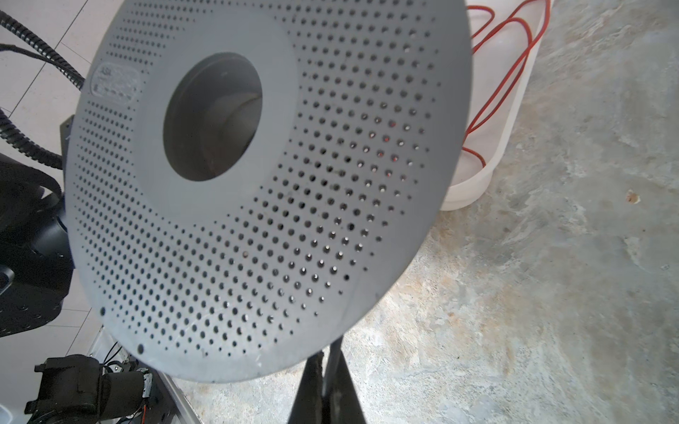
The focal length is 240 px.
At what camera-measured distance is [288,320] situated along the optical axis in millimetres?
80

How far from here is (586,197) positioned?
20.9 centimetres

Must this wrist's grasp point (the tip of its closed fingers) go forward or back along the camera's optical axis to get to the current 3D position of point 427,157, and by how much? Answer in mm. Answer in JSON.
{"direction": "back", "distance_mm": 21}

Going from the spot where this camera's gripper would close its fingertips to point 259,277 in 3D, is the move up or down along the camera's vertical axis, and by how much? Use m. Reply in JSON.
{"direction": "up", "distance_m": 0.033}

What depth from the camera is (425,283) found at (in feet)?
0.829

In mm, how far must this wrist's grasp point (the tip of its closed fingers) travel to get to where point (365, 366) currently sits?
190

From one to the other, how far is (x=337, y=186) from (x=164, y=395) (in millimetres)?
490

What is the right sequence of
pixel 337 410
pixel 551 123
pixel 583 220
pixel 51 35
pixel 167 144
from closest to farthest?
pixel 337 410
pixel 167 144
pixel 583 220
pixel 551 123
pixel 51 35

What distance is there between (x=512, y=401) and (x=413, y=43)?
0.818ft

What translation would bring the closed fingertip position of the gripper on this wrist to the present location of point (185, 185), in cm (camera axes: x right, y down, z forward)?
(-6.0, -6.8, 0.9)

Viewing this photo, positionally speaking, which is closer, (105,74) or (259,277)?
(259,277)

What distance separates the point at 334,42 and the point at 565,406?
0.271 m

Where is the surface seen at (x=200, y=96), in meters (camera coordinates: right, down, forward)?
(-0.063, -0.061, 0.118)

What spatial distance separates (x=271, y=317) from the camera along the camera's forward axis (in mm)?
84

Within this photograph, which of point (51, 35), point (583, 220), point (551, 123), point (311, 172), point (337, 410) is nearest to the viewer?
point (337, 410)

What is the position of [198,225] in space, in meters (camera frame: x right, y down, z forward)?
(-0.052, -0.001, 0.097)

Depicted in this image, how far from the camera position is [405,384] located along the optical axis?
23.2 centimetres

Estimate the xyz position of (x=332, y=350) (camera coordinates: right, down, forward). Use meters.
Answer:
(0.002, 0.040, 0.083)

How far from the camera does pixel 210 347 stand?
87 millimetres

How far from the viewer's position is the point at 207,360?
8.7cm

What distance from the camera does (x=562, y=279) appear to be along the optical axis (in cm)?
20.0

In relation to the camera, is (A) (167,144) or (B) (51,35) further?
(B) (51,35)

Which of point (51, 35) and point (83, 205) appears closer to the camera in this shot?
point (83, 205)

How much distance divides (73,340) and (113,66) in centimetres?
74.7

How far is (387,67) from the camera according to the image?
8.1 cm

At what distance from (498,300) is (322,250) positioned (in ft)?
0.708

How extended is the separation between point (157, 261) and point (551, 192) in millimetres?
310
